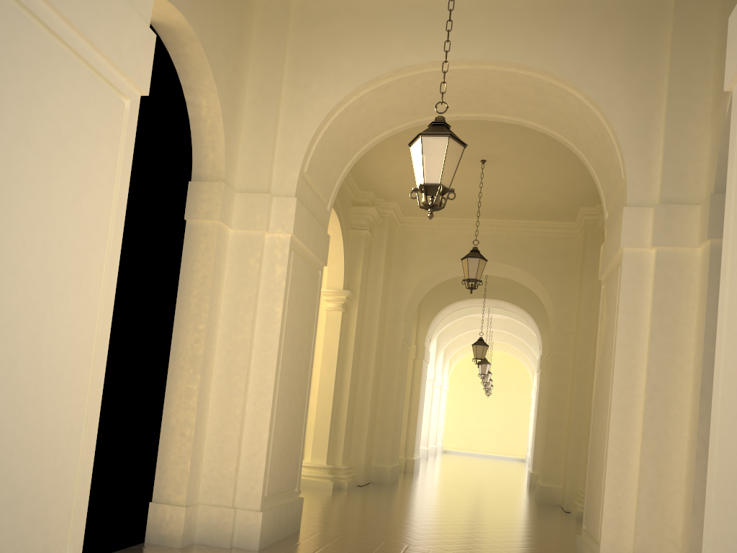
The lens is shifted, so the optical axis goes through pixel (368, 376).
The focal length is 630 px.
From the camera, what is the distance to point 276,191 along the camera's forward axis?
731 cm

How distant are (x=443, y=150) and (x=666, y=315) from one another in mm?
2856

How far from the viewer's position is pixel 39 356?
349 cm

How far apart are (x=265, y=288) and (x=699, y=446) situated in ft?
15.6

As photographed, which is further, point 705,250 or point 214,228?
point 214,228

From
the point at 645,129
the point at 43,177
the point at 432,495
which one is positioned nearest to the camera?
the point at 43,177

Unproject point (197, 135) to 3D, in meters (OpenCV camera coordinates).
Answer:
(-1.90, -2.68, 6.99)

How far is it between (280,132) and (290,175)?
547mm

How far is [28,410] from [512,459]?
3403 centimetres

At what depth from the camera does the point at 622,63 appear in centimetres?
663

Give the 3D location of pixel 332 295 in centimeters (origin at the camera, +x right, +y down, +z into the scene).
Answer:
(-79, -177, 1366)

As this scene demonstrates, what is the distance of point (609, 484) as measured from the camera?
631 cm

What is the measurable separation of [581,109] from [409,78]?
1987 millimetres

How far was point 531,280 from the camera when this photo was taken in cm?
1547

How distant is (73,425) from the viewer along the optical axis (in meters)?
3.82

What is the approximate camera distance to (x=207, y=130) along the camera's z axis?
6945 mm

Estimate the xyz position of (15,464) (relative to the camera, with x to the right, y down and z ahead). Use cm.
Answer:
(-190, 47, 338)

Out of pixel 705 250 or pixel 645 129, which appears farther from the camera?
pixel 645 129

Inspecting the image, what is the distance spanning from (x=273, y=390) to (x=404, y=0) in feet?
15.4

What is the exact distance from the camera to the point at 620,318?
642 centimetres

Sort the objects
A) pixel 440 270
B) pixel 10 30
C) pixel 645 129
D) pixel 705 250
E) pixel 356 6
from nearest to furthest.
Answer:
pixel 10 30 < pixel 705 250 < pixel 645 129 < pixel 356 6 < pixel 440 270

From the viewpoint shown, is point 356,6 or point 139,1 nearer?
point 139,1

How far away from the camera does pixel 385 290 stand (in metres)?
15.1
